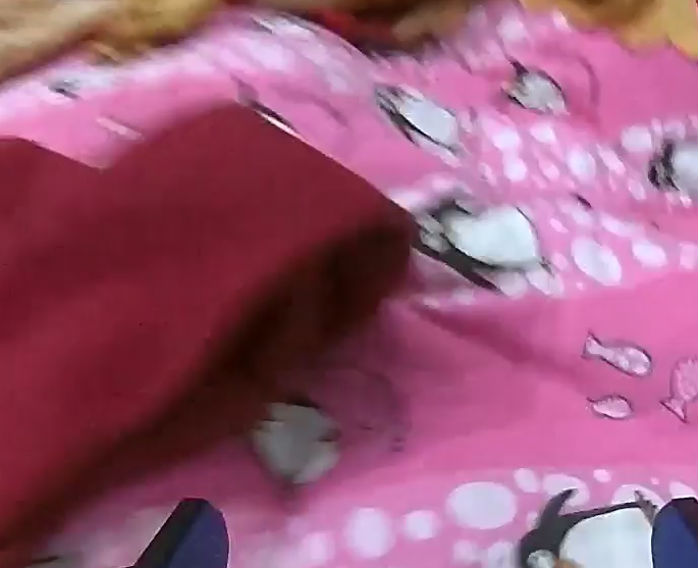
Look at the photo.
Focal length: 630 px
**Question:** Which one is more distant from the lens: the spot at (482, 96) or the spot at (612, 187)?
**Answer:** spot at (482, 96)

**Question:** From this vantage point, how far off is the spot at (16, 68), in millimetres? Leave out the unit.
**Answer:** 366

**Question:** Guess how far the spot at (97, 48) is from the lens. Report lengths in millimetres. Leave out the unit.
**Answer:** 387

